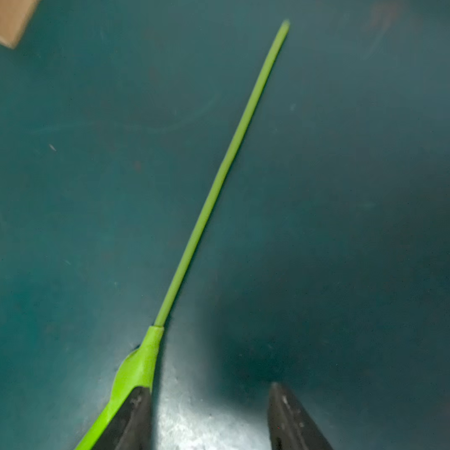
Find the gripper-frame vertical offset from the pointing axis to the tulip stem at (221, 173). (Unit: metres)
0.054 m up.
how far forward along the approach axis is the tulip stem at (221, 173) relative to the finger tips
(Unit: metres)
Roughly 0.082 m.
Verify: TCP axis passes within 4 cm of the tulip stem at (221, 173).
no
